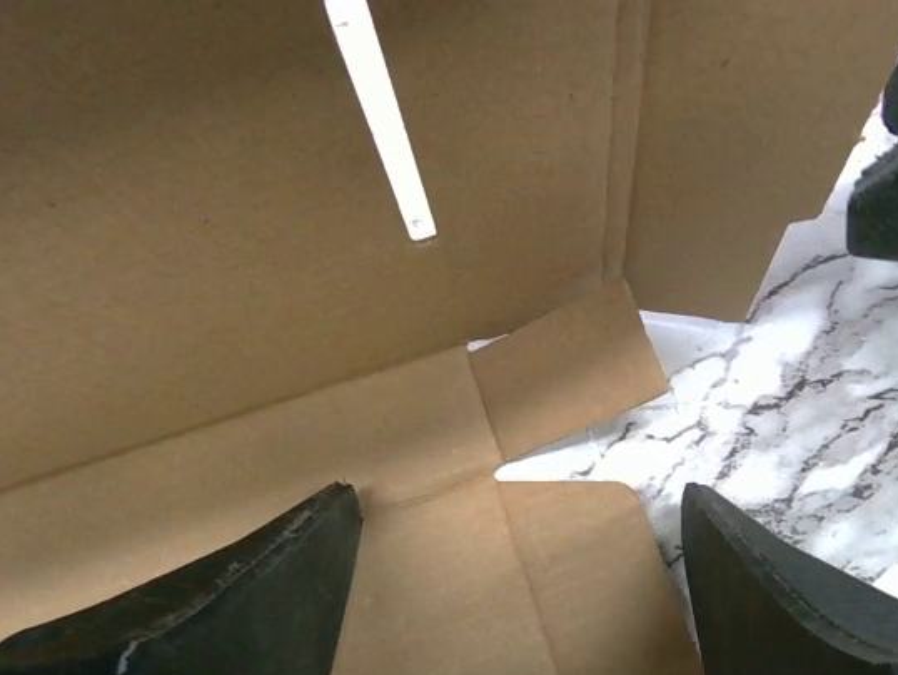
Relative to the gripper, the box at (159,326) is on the left.
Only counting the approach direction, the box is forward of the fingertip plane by 0.006 m.
